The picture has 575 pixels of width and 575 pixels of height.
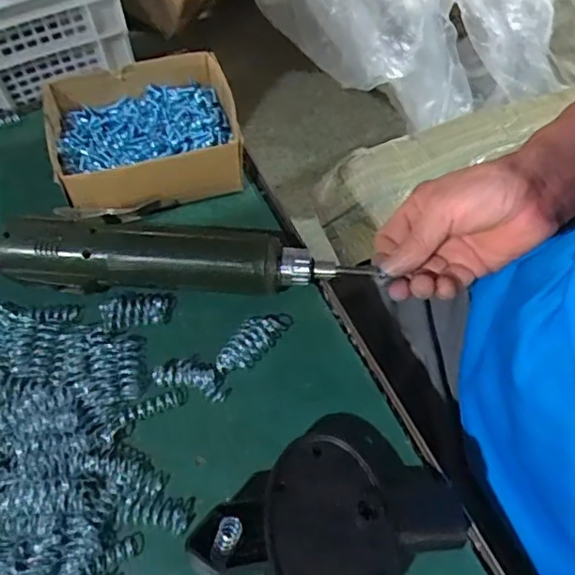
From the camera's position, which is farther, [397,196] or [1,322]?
[397,196]

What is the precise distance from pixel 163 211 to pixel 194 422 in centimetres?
15.9

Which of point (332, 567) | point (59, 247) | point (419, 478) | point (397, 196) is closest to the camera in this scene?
point (332, 567)

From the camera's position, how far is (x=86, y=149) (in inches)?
16.64

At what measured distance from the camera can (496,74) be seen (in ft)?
3.33

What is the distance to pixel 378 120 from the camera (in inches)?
53.21

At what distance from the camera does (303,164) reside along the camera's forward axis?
128.6 cm

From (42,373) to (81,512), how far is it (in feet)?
0.29

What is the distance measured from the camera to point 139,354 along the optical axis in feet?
1.25

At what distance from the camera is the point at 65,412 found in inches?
13.69

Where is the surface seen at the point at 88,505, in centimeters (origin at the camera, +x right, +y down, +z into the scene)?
(-11.1, 12.1, 33.0)

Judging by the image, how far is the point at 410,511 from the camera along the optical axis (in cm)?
31.5

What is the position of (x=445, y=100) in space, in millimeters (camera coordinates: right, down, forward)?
(279, -331, 1048)

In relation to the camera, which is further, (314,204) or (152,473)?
(314,204)

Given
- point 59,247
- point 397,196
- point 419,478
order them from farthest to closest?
point 397,196 → point 59,247 → point 419,478

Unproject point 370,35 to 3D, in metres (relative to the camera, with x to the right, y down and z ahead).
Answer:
(0.142, -0.431, 1.015)

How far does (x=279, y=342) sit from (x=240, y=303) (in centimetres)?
3.8

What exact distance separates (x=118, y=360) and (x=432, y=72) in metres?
0.82

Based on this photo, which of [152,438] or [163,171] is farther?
[163,171]

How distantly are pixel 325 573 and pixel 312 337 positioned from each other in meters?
0.15

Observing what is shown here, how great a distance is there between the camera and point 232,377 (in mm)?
376

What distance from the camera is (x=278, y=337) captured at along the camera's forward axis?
1.285 ft

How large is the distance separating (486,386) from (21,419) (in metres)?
0.29
